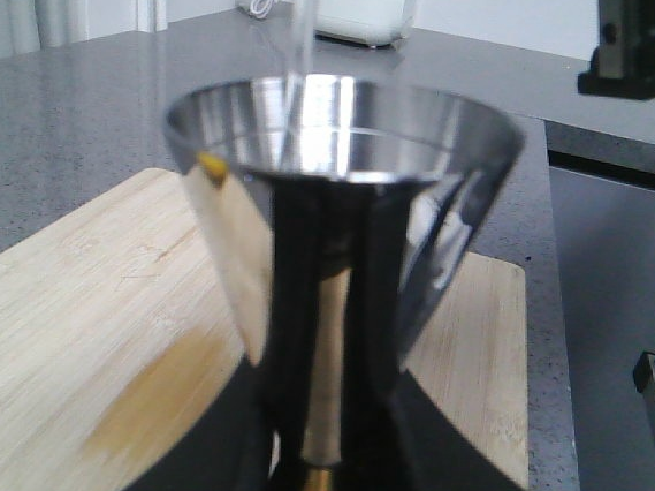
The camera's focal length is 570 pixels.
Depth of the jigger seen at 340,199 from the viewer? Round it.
It's 6cm away.
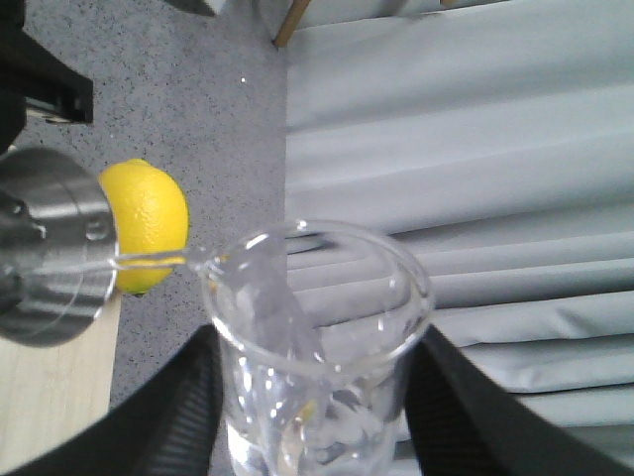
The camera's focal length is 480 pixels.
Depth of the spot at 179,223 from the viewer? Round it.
It's 32cm away.
